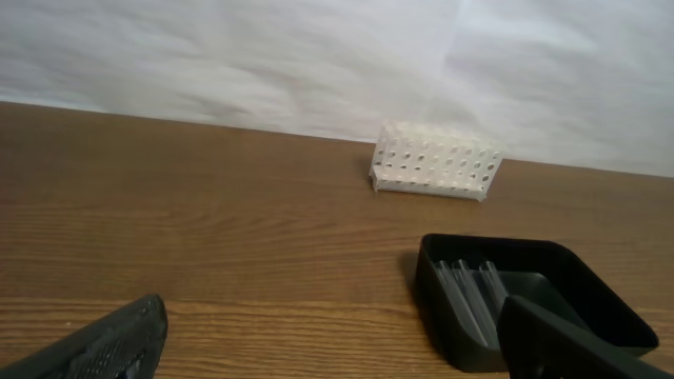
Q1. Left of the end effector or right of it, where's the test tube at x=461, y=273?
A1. right

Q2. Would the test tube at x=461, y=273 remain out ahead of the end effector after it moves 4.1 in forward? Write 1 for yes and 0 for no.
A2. 1

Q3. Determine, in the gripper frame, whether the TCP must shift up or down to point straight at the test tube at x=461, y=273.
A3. down

